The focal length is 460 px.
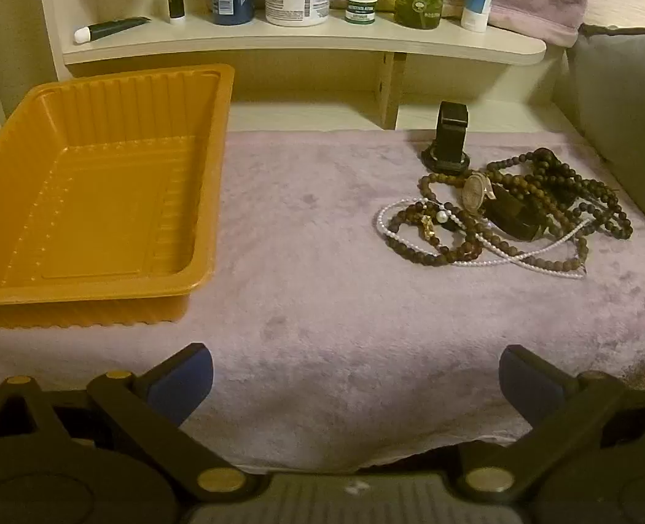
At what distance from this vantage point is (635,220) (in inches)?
14.62

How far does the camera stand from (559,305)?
310 millimetres

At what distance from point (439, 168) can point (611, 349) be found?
0.215 metres

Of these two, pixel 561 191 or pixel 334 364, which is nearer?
pixel 334 364

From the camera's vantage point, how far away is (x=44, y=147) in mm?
385

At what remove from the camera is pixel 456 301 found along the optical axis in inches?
12.41

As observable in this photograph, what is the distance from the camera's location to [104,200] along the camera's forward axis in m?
0.385

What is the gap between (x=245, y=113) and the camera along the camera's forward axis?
0.497 meters

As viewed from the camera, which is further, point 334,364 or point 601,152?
point 601,152

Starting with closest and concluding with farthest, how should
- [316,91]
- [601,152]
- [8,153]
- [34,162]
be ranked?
1. [8,153]
2. [34,162]
3. [601,152]
4. [316,91]

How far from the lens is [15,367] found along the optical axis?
0.940 feet

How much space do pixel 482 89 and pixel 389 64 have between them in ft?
0.511

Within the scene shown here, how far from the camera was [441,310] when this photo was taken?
1.017ft

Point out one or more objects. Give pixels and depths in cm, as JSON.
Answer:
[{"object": "mauve plush towel", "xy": [306, 328], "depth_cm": 30.3}, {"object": "orange ribbed plastic tray", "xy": [73, 204], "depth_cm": 38.5}, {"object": "pale wooden shelf", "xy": [306, 45], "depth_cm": 39.6}]

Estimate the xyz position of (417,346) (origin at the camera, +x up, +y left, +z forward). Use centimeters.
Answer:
(-5.5, -6.1, 29.2)

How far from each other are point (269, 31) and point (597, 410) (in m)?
0.418

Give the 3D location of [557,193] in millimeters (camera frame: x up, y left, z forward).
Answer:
(62, -214, 383)

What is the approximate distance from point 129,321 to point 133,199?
0.453ft
